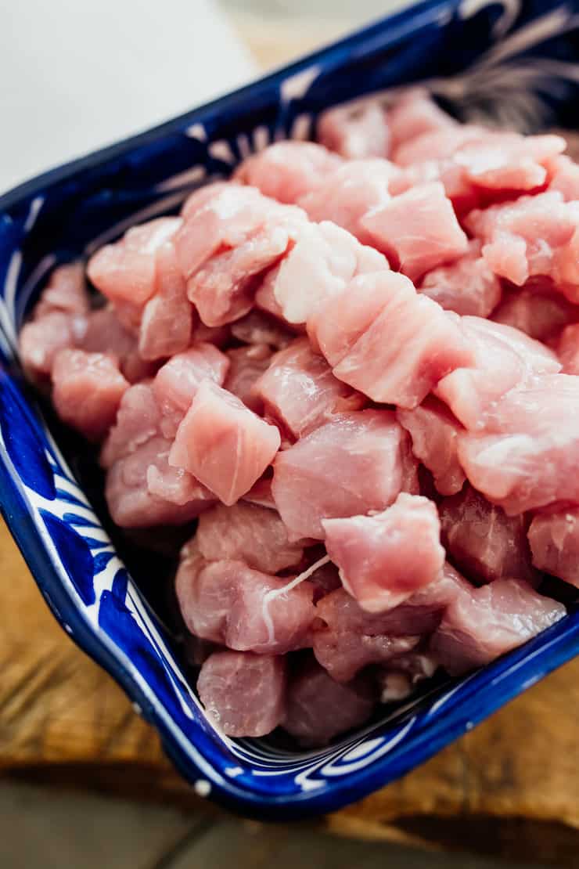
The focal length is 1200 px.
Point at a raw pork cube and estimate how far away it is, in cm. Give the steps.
Position in the image: (393, 341)
Edge pixels: (321, 315), (469, 364)
Size in the image = sqrt((469 - 321)^2 + (364 - 315)^2) = 156 px
Actual size ≈ 3.3 cm
Distance = focal length * actual size / size in the image = 1200 * 3.3 / 156 = 25.4 cm
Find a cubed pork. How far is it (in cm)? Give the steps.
Position in the image: (341, 471)
Edge pixels: (277, 507), (405, 434)
Size in the image = sqrt((405 - 277)^2 + (507 - 434)^2) = 147 px
Actual size ≈ 3.1 cm
Distance = focal length * actual size / size in the image = 1200 * 3.1 / 147 = 25.3 cm
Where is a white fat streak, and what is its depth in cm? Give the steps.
Position in the image: (285, 590)
Edge pixels: (263, 619), (324, 555)
Size in the image = sqrt((324 - 263)^2 + (619 - 555)^2) = 88 px
Actual size ≈ 1.9 cm
Distance = focal length * actual size / size in the image = 1200 * 1.9 / 88 = 25.9 cm
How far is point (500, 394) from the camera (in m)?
0.25
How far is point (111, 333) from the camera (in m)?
0.31
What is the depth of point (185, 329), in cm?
28.3
